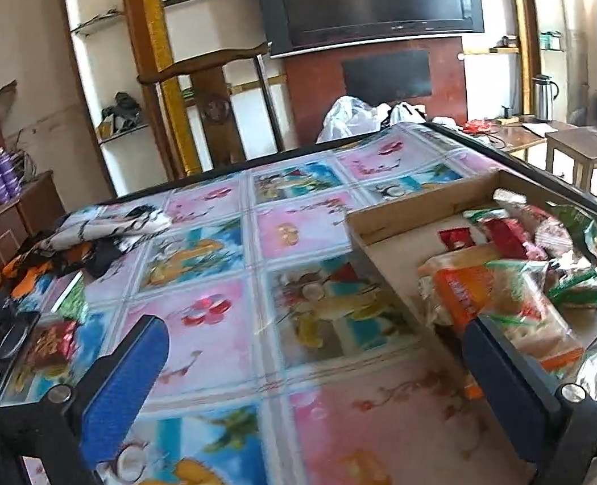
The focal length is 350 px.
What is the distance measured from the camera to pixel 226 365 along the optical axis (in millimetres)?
253

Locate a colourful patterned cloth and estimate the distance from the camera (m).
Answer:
[227,316], 0.302 m

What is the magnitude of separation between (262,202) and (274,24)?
1.175 m

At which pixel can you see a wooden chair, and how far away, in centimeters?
(210, 99), 107.9 centimeters

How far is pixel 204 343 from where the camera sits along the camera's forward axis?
0.278 metres

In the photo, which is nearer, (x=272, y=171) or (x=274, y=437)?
(x=274, y=437)

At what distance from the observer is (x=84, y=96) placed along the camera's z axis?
3.809ft

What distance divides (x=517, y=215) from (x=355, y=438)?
194 millimetres

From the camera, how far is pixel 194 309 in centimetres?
31.7

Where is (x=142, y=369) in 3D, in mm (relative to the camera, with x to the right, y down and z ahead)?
(-45, 38, 90)

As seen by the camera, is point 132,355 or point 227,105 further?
point 227,105

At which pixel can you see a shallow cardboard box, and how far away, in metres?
(377, 224), 0.342 metres

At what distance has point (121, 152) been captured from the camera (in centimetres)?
139.9

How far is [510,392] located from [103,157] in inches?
61.98

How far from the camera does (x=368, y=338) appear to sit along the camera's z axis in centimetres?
25.2

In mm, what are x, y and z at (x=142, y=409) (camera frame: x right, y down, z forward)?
(-118, 127, 225)

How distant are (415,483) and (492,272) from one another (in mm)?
130

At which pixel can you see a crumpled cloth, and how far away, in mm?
(102, 230), 430 mm

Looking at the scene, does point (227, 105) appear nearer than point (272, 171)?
No

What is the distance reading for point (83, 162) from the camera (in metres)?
1.478

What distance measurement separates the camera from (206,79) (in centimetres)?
104.6
